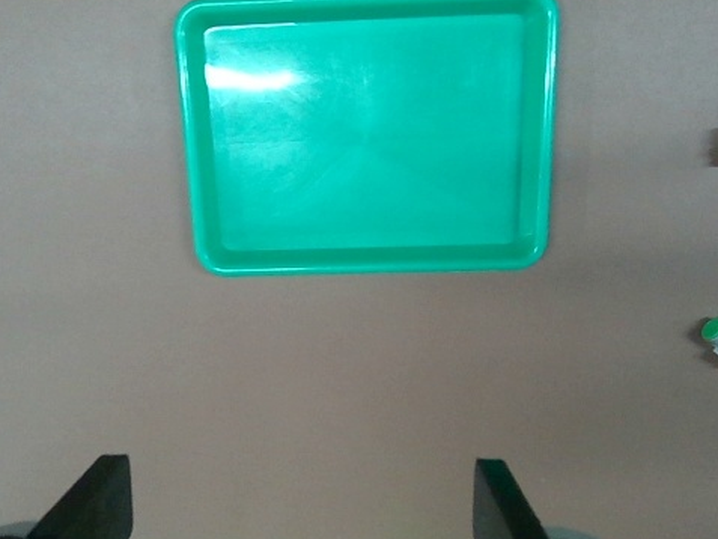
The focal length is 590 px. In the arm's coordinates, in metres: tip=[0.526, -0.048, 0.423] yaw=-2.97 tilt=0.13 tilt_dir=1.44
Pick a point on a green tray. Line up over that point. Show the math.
Green tray: pixel (366, 262)
Going straight down, the gripper lands at: (346, 244)
Gap right in the image ≈ 0.019 m
Gap up in the image ≈ -0.015 m
Image right, in the arm's axes = (cos(yaw), sin(yaw)) = (cos(-2.97), sin(-2.97)) = (-0.985, -0.171)
Image up, in the arm's axes = (-sin(yaw), cos(yaw)) = (0.171, -0.985)
Move = gap right × image right + gap up × image up = 0.019 × (-0.985, -0.171) + (-0.015) × (0.171, -0.985) = (-0.021, 0.012) m
Goal = tip + move = (0.526, -0.048) + (-0.021, 0.012) = (0.505, -0.036) m
Distance to move = √((-0.021)² + 0.012²) = 0.024 m
Already lined up (within 0.02 m)? 0.024 ≥ 0.02, so no
